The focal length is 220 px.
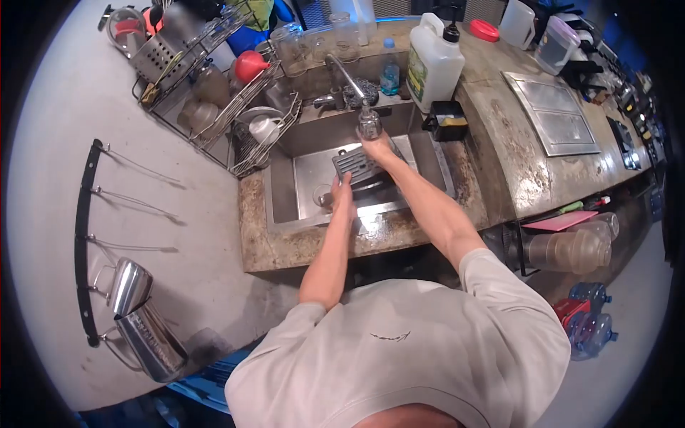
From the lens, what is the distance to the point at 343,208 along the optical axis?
20.39 inches

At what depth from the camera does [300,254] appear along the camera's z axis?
0.64m

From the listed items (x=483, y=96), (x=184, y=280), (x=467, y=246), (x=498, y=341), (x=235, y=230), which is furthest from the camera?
(x=235, y=230)

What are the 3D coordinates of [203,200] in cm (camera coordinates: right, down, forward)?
(-39.2, -3.0, 52.1)

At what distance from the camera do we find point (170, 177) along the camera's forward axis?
40.1 centimetres

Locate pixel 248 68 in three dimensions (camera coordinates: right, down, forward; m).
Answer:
(-0.250, -0.375, 0.444)

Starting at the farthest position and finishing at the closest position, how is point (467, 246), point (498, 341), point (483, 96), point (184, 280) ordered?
point (483, 96) → point (184, 280) → point (467, 246) → point (498, 341)

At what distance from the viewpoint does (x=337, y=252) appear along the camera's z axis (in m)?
0.47

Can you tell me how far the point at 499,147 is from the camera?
438mm

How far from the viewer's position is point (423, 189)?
0.39 metres

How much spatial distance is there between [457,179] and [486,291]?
1.534 ft

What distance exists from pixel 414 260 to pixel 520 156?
98.4cm

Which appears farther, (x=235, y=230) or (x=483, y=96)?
(x=235, y=230)

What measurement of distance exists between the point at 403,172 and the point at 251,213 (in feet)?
1.69

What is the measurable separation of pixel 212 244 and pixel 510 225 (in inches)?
32.47

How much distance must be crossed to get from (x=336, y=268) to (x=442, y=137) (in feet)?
1.67

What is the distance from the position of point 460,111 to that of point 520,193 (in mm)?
370

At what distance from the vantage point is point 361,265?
1.30 meters

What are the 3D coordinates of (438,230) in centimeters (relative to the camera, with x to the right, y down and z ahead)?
(16.3, 3.2, 35.3)

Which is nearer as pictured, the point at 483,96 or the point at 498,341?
the point at 498,341

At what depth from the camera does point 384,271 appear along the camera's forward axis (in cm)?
129.1

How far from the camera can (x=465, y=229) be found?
1.054ft
